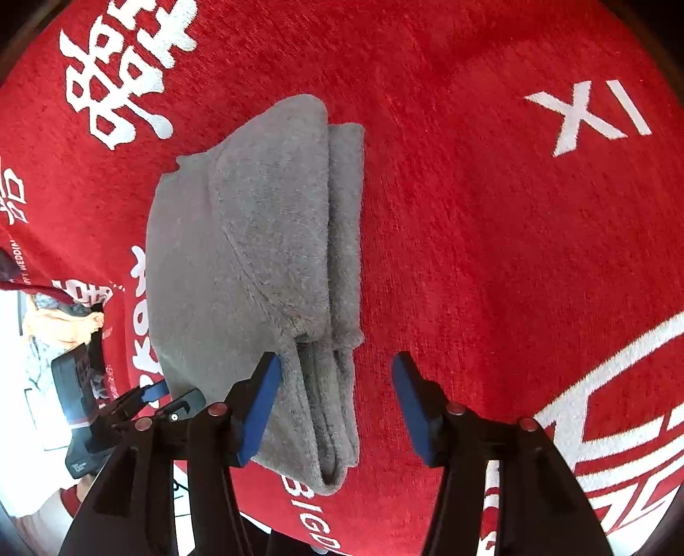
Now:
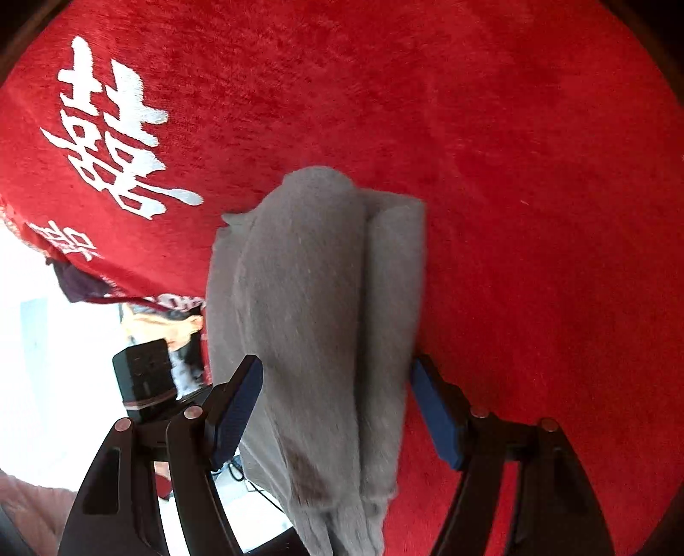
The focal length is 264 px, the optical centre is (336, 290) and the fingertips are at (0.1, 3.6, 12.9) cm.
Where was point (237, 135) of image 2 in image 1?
[236, 80]
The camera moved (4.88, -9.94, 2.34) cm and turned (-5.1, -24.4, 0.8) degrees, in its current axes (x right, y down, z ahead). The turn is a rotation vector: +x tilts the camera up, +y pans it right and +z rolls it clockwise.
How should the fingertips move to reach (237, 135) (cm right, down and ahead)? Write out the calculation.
Same point in image 1: (236, 80)
Lens distortion: too large to triangulate
Estimated depth ≈ 14.9 cm
Right of the camera ≈ -6.8 cm
Down from the camera ≈ -10.7 cm
From the fingertips = (right, down, depth) - fingertips = (-6.8, -10.7, 14.9) - (0.1, 3.6, 12.9) = (-6.9, -14.3, 2.0) cm
Would the fingertips close on that exact spot? no
